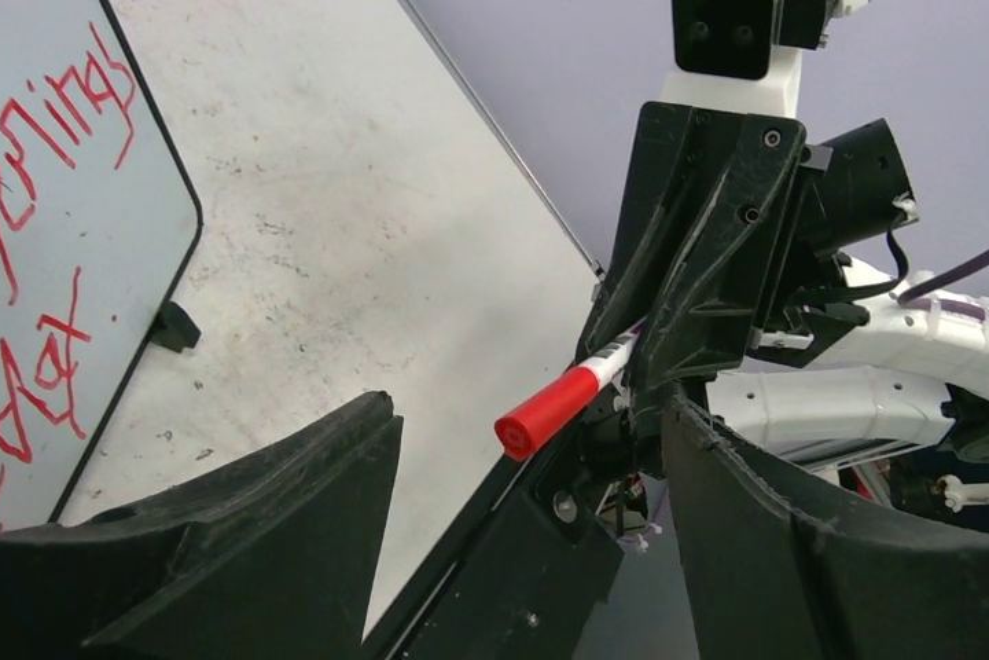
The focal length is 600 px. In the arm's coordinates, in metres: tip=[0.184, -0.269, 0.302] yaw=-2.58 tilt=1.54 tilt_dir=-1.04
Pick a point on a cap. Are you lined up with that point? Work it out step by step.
Cap: pixel (555, 410)
Where the gripper would land if it went straight down: (525, 404)
Error right in the picture ≈ 0.008 m
Error up in the picture ≈ 0.001 m
Picture right, in the arm's axes = (cos(yaw), sin(yaw)) = (cos(-2.58), sin(-2.58)) = (-0.846, -0.533)
Picture up, in the arm's axes = (-sin(yaw), cos(yaw)) = (0.533, -0.846)
Move = error right × picture right + error up × picture up = 0.008 × (-0.846, -0.533) + 0.001 × (0.533, -0.846) = (-0.006, -0.005) m
Target = tip + move = (0.184, -0.269) + (-0.006, -0.005) = (0.178, -0.274) m
Length of the move = √((-0.006)² + (-0.005)²) = 0.008 m
Lined up (within 0.02 m)? 0.008 < 0.02, so yes
